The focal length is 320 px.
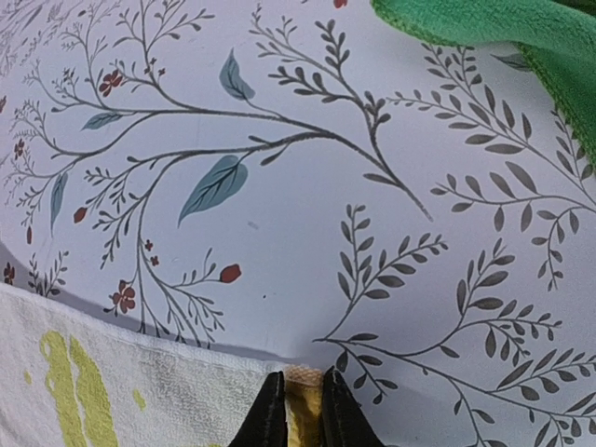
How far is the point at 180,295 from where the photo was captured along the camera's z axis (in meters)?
0.109

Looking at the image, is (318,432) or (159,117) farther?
(159,117)

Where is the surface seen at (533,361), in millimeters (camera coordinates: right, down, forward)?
(81, 49, 82)

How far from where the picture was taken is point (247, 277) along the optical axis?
0.105 metres

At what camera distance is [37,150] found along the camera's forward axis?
0.140 m

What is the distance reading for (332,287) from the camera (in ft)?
0.325

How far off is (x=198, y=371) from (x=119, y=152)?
9.8 cm

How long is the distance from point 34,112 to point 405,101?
215 mm

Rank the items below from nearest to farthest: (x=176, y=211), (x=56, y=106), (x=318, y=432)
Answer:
(x=318, y=432) → (x=176, y=211) → (x=56, y=106)

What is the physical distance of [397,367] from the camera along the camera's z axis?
92 mm

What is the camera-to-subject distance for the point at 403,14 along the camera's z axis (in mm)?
86

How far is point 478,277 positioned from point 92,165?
0.166m

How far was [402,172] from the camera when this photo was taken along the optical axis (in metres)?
0.099

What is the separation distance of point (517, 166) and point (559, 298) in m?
0.049

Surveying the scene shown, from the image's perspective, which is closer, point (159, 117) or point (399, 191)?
point (399, 191)

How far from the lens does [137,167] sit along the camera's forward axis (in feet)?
0.395

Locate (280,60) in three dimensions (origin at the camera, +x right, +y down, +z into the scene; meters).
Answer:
(-0.007, -0.063, 0.113)

